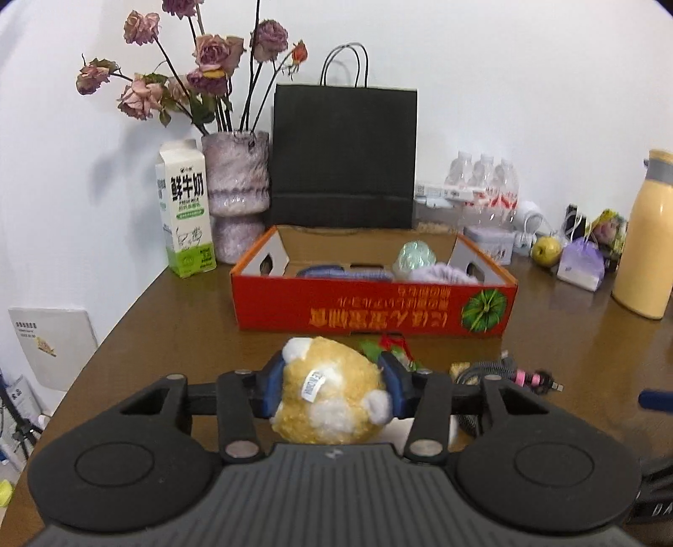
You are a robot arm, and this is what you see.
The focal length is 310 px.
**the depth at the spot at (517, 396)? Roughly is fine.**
About 0.08 m

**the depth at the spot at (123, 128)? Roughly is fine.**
About 0.53 m

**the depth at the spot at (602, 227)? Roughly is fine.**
About 0.66 m

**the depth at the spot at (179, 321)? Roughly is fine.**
About 0.37 m

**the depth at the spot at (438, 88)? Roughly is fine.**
About 0.58 m

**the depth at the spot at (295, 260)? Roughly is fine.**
About 0.56 m

